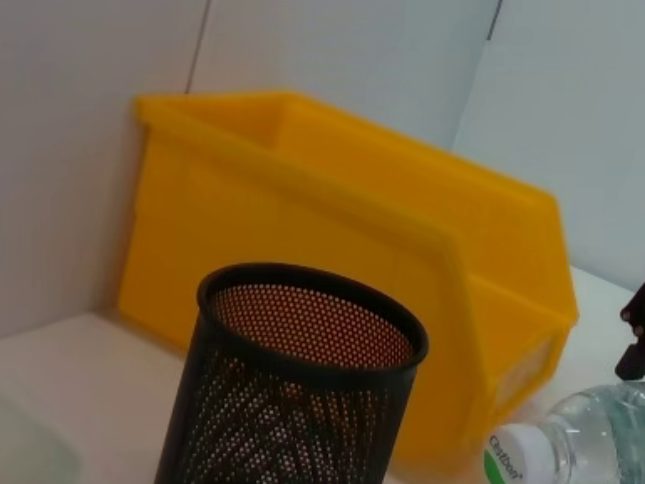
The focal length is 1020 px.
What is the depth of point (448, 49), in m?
0.838
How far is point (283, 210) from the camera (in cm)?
47.9
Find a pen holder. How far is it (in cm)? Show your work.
Position in the image: (283, 444)
Edges: (173, 409), (390, 459)
Size in the image = √((390 − 173)² + (459 − 409)²) = 223 px
True size ≈ 7.7 cm
Distance from the camera = focal length × true size / size in the image = 1020 × 7.7 / 223 = 35.2 cm
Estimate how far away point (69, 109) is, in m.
0.472
